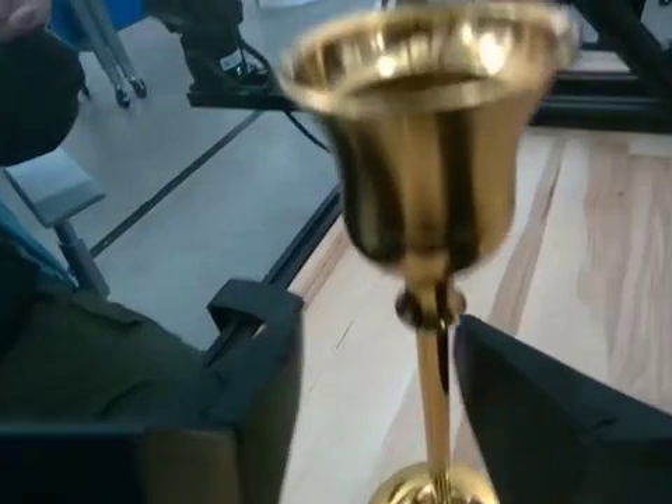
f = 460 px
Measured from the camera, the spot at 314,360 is 237 mm away.
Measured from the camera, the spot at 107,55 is 2043 mm away.
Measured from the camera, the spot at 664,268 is 233 mm away.
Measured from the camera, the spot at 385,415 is 207 mm away.
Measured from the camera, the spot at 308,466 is 197 mm away.
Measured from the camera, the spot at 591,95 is 357 mm away.
